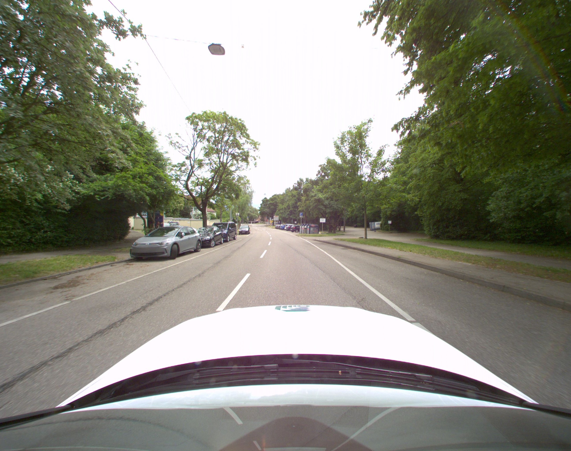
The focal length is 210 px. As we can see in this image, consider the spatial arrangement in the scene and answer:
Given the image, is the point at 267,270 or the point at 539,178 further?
the point at 539,178

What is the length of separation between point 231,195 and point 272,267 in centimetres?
1593

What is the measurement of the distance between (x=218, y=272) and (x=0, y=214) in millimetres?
10748

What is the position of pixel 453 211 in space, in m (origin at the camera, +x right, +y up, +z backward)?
(13.37, 1.00, -17.37)

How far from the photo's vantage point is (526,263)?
8005 mm

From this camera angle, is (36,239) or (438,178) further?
(438,178)

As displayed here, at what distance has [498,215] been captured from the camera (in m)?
12.9

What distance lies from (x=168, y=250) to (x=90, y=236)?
25.3ft

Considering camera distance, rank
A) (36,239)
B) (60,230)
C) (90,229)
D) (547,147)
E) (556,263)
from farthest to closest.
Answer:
(90,229), (60,230), (36,239), (556,263), (547,147)

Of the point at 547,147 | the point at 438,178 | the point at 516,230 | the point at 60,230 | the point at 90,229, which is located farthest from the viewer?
the point at 438,178

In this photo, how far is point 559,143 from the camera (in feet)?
20.3

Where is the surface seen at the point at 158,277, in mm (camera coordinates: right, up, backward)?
(-3934, -1584, -6420)

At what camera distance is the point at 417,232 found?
36245mm

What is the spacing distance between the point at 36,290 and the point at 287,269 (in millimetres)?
6501

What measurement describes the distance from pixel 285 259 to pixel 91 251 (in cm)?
1056

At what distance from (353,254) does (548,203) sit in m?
11.5

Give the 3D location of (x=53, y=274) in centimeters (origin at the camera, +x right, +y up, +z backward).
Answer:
(-730, -154, -661)

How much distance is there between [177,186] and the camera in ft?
46.2

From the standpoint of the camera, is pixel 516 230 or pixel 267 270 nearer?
pixel 267 270

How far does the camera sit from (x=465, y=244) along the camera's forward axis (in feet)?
50.4

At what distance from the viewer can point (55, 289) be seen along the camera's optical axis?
17.6 ft

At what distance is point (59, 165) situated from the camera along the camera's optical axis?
698cm

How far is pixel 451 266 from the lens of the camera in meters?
6.92
